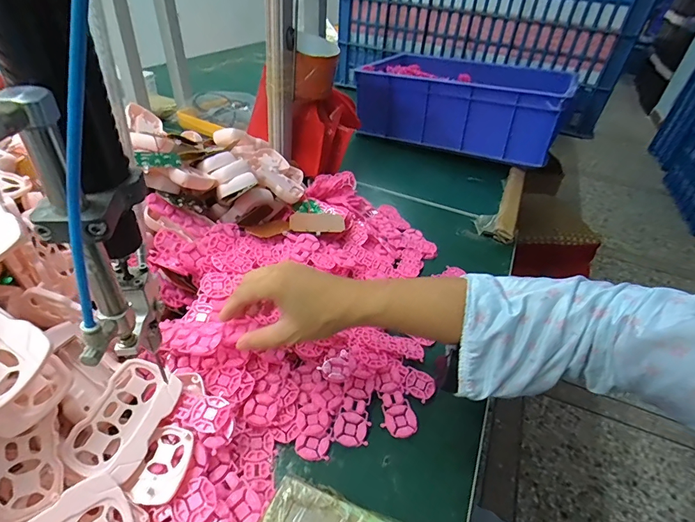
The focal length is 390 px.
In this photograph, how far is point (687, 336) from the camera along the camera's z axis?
24.0cm

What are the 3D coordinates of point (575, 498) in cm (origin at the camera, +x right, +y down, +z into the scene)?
(61.8, 64.2, 106.4)

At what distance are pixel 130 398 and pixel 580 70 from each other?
44.09 inches

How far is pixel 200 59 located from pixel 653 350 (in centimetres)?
149.0

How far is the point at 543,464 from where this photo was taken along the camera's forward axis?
113.4 centimetres

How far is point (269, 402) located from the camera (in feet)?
1.233

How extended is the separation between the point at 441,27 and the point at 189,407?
42.20 inches

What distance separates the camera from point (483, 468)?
1071 millimetres

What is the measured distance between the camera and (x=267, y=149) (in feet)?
2.112

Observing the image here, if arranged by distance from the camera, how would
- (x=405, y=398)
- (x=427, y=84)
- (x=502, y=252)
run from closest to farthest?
(x=405, y=398)
(x=502, y=252)
(x=427, y=84)

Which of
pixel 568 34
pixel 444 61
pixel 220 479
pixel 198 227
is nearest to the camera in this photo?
pixel 220 479

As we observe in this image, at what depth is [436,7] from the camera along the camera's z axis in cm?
99.8

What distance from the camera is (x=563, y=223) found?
1147 millimetres

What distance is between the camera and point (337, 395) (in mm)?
396

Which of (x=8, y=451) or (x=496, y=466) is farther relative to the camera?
(x=496, y=466)

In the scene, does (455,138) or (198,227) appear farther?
(455,138)

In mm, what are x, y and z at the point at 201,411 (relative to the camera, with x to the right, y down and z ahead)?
(-124, 128, 335)

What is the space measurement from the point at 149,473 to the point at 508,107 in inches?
31.08

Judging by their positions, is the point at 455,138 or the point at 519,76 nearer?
the point at 455,138

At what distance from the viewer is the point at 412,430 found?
380 mm

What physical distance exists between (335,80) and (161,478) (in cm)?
119.7

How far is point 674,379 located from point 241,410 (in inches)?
13.10

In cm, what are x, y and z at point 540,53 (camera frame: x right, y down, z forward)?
(46.8, -50.2, 95.1)
